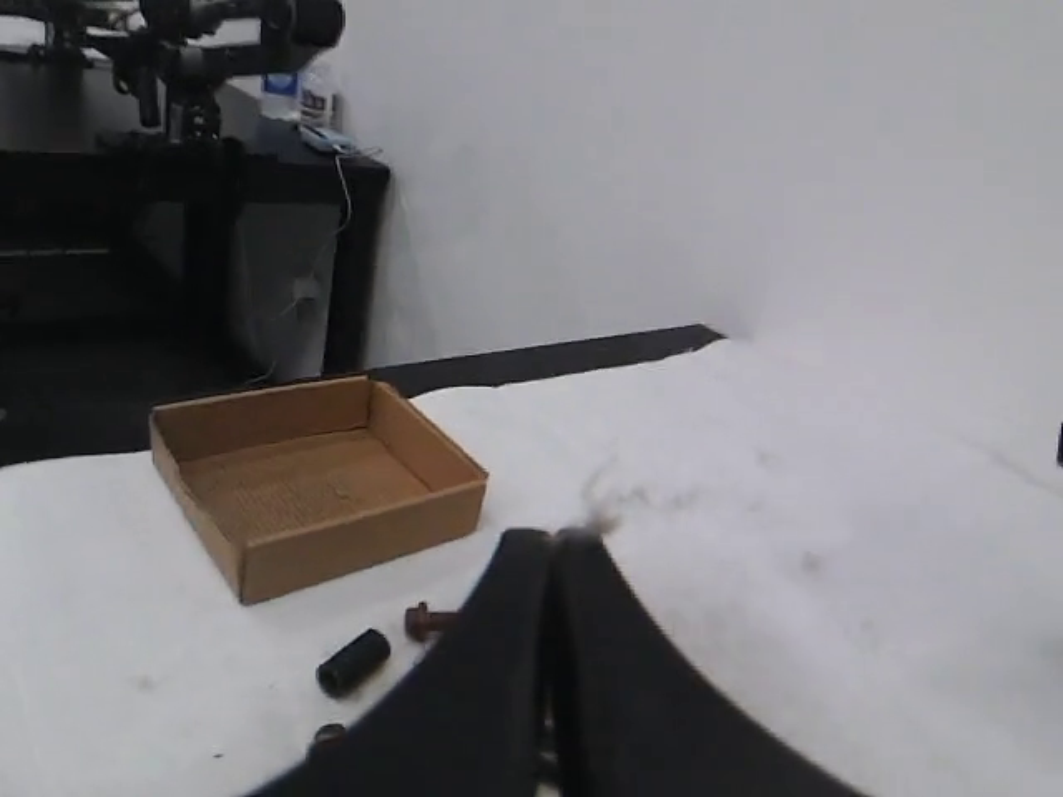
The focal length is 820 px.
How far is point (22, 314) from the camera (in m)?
1.746
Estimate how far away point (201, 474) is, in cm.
51.2
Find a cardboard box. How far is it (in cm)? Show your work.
Pixel: (311, 482)
Opposite edges: (185, 512), (439, 430)
Size in pixels = √((439 − 185)² + (512 − 430)²) = 267 px
Actual size ≈ 16.5 cm
Depth = focal length × actual size / size in pixels = 820 × 16.5 / 267 = 50.7 cm
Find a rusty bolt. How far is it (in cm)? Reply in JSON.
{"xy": [422, 623], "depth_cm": 42.5}
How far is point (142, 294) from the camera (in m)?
1.949
